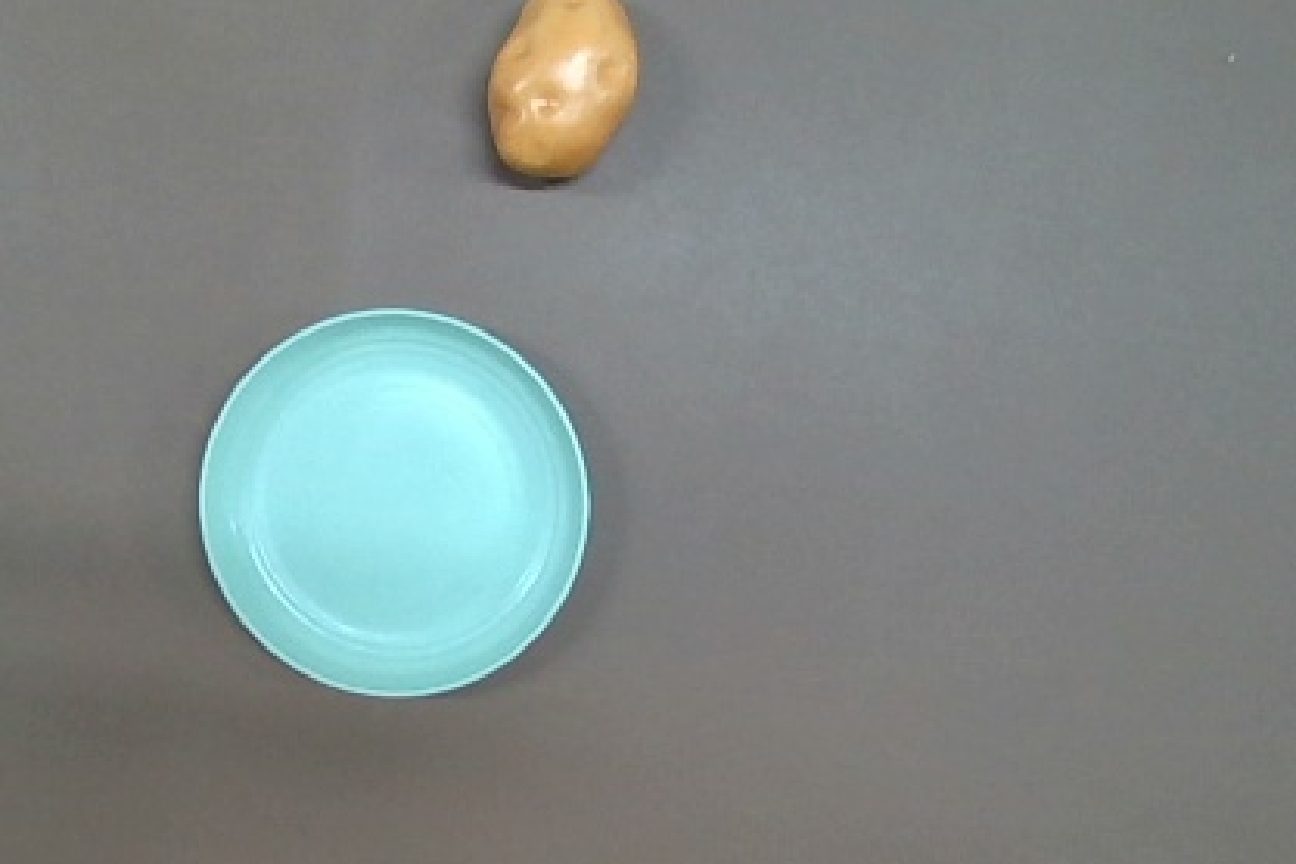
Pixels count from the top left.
Q1. In the real world, how wide is the pale green plate @ (396, 505)?
A1. 197 millimeters.

Q2. Let me know the depth of the orange-brown potato @ (560, 79).
A2. 545 millimeters.

